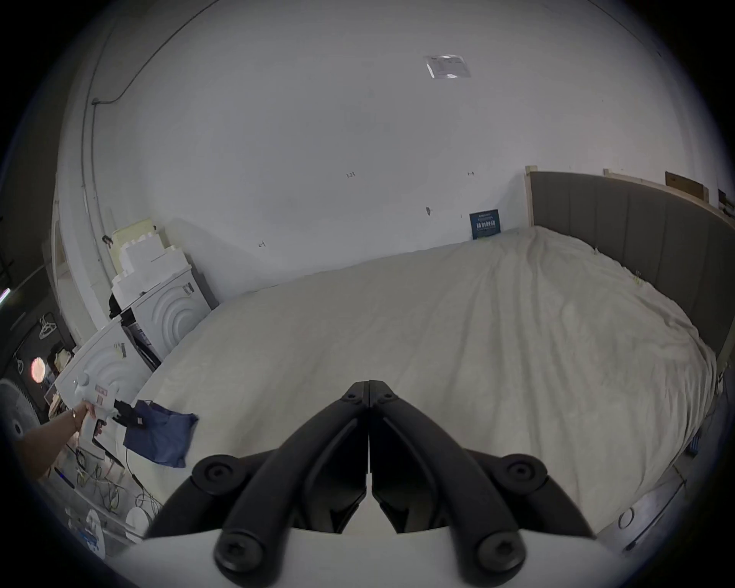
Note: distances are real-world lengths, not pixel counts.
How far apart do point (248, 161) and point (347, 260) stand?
844 millimetres

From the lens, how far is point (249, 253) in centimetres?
125.5

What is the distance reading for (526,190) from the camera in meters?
0.898

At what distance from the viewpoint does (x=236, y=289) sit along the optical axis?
139.6 centimetres

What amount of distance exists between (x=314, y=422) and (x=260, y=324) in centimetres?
84.3

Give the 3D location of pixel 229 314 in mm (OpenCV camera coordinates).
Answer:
(-746, 111, 1023)

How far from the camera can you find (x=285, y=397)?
44.0cm

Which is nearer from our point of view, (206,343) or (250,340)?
(250,340)

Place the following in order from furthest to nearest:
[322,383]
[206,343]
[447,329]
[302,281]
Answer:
[302,281], [206,343], [447,329], [322,383]

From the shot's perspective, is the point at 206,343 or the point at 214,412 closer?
the point at 214,412

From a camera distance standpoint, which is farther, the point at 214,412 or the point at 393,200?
the point at 393,200

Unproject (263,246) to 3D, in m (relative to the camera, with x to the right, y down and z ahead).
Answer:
(-0.641, -0.294, 1.227)

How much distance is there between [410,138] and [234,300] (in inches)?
54.44

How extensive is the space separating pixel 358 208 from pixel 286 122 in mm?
641

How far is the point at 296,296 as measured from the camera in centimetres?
96.9

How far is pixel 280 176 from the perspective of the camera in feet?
3.372

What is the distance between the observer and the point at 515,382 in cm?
30.7

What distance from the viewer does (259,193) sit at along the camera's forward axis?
1.077 meters

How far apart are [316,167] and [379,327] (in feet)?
3.002

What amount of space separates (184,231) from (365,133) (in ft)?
4.703

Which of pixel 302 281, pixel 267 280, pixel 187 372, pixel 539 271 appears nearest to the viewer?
pixel 539 271

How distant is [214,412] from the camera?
431 millimetres

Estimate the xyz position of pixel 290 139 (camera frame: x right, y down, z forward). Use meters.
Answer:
(-0.410, -0.826, 0.928)
